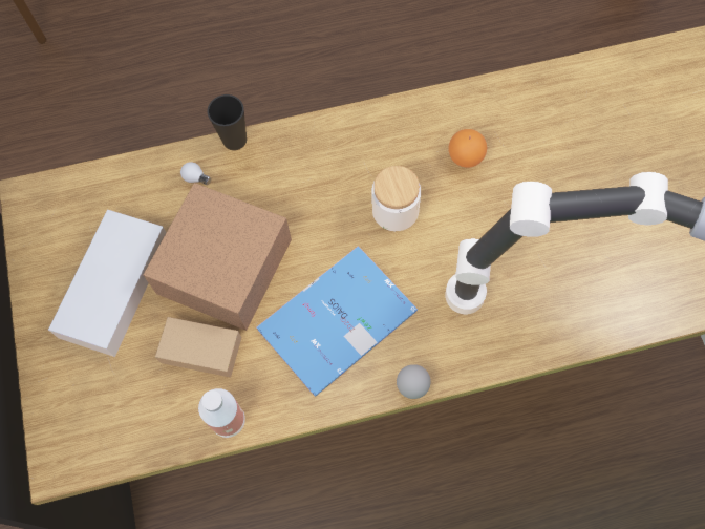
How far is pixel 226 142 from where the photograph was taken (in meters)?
1.586

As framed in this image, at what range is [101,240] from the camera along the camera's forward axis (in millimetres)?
1501

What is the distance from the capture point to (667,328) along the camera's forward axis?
146.4cm

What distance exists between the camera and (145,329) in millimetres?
1492

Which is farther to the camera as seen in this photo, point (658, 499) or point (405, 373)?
point (658, 499)

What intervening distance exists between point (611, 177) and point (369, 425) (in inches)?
39.74

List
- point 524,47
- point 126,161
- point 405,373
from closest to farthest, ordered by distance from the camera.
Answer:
point 405,373 < point 126,161 < point 524,47

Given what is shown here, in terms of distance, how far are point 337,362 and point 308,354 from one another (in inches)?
1.99

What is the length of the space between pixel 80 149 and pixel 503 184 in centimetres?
151.9

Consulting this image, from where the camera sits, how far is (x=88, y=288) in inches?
57.82

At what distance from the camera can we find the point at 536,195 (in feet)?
3.695

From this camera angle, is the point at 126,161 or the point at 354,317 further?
the point at 126,161

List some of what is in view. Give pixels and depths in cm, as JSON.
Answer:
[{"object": "box", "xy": [198, 346], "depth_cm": 143.4}, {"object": "bulb", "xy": [194, 173], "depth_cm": 156.5}, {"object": "cup", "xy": [226, 114], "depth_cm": 158.6}, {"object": "bottle", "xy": [221, 413], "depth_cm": 130.9}]

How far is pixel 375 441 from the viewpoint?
7.396ft

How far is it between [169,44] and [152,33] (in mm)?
73

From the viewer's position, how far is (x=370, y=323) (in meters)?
1.473

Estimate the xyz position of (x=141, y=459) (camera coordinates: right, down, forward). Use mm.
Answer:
(-345, 318, 1409)

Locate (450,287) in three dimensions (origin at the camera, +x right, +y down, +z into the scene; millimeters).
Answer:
(169, 39, 1467)
